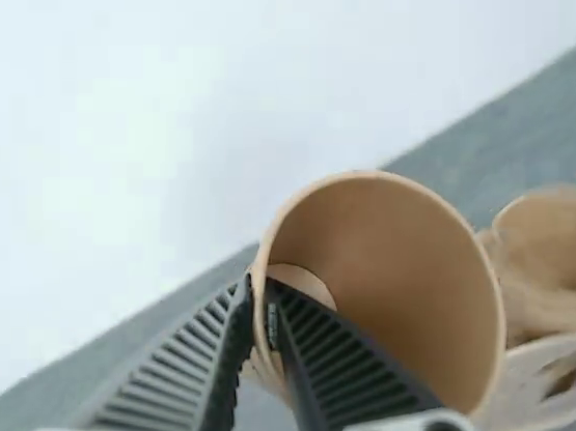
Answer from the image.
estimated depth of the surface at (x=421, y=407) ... 8 centimetres
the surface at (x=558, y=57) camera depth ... 65 centimetres
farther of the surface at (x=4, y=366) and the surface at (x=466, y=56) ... The surface at (x=466, y=56)
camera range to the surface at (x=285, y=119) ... 48 centimetres
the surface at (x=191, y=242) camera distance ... 51 centimetres
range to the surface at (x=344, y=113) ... 51 centimetres
